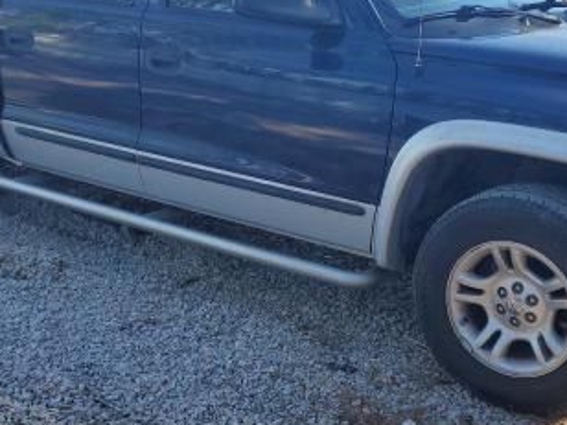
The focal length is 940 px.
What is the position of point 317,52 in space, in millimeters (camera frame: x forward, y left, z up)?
(3757, -137, 640)

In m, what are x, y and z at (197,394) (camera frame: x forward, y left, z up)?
(3.65, 0.33, -0.70)

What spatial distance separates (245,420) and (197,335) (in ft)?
2.49

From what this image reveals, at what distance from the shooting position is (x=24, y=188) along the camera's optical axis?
16.6 ft

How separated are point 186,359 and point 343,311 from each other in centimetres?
85

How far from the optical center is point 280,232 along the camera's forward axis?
13.6 feet

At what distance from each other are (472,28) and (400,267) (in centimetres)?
102

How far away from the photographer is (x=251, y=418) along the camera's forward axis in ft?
11.4

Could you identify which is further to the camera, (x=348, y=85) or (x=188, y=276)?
(x=188, y=276)

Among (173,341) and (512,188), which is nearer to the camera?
(512,188)

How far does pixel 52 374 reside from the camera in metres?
3.79

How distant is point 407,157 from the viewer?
3.53 metres

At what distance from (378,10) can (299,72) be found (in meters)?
0.40

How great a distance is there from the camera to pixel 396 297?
4587mm

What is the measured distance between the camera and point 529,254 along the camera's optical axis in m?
3.34

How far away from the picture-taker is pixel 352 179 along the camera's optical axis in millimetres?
3737

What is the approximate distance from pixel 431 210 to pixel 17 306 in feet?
6.50

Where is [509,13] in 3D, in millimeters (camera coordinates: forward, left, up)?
(4035, -979, 863)

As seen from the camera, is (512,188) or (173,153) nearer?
(512,188)

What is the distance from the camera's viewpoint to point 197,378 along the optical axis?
3779mm

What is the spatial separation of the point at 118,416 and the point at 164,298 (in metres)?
1.10
